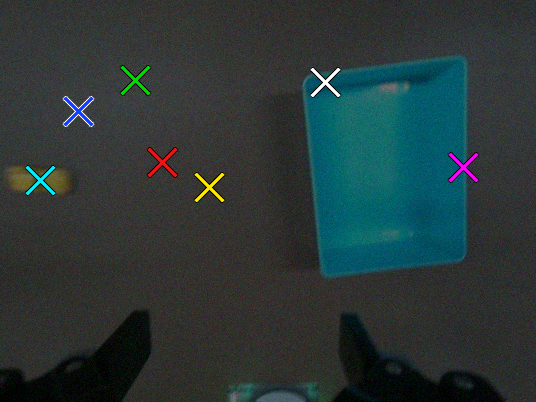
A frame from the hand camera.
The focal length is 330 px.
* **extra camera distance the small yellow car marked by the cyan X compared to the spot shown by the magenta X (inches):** 4
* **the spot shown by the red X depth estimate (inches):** 24
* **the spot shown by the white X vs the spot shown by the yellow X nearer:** spot shown by the white X
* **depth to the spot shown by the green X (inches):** 23
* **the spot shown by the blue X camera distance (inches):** 23
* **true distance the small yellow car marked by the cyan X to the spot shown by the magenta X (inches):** 29
